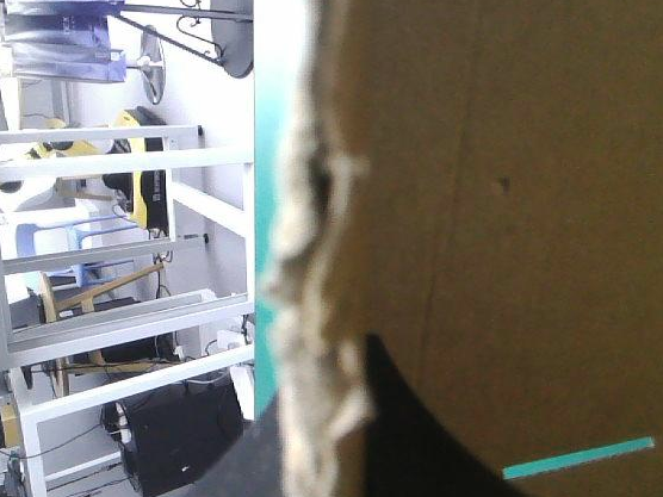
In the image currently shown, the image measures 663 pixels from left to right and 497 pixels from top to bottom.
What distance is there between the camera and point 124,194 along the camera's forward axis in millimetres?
3387

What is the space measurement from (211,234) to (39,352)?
1032 millimetres

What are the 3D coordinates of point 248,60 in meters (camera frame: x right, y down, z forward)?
(-0.319, -0.726, 2.248)

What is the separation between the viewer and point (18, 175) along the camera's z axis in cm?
164.3

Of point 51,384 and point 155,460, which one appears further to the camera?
point 51,384

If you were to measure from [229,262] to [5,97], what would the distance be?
157.3cm

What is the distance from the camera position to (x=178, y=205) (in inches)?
117.12

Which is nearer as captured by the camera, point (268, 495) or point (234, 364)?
point (268, 495)

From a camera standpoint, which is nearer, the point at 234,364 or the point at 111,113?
the point at 234,364

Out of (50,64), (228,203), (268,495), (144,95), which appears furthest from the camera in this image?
(144,95)

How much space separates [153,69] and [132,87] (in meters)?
0.39

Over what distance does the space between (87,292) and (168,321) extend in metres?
1.19

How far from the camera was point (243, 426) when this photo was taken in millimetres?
2409

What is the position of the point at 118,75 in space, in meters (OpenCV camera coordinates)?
(-0.730, -0.595, 2.021)

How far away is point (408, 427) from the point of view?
83 mm

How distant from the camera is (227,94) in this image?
8.267ft

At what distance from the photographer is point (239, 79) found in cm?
239.7

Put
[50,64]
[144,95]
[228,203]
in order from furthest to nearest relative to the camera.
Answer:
1. [144,95]
2. [228,203]
3. [50,64]

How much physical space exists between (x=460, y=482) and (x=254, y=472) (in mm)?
24

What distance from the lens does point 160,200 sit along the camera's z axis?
10.165 ft

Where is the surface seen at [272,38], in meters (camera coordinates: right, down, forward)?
(-0.051, -0.183, 0.509)

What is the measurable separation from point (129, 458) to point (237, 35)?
66.06 inches

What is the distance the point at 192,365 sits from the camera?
7.089 feet
